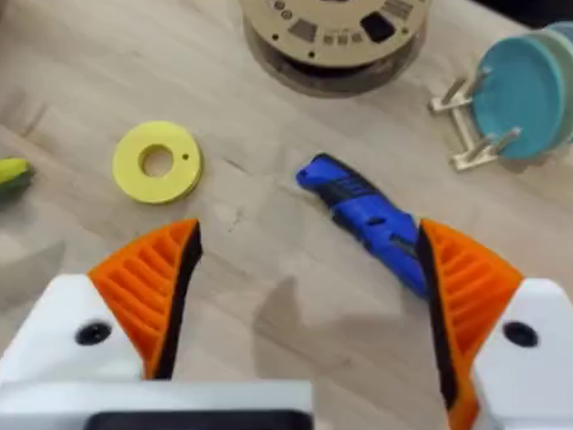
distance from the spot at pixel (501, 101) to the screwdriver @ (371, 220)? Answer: about 18.0 centimetres
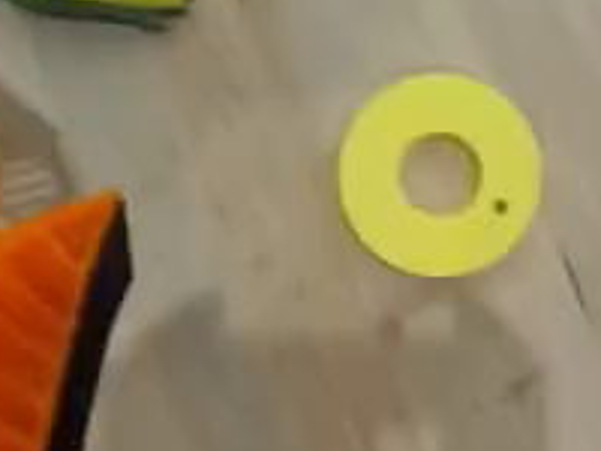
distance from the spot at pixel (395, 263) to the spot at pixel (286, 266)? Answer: about 4.7 centimetres
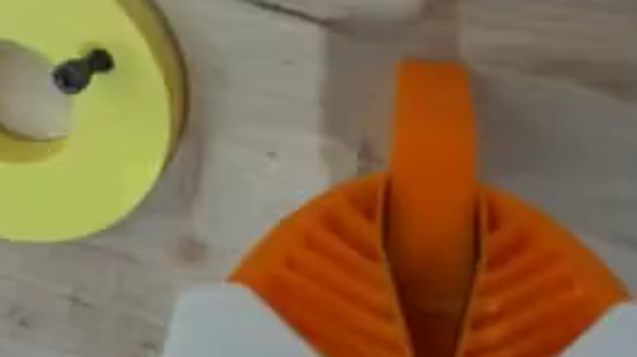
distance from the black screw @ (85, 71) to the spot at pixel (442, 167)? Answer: about 9.8 centimetres
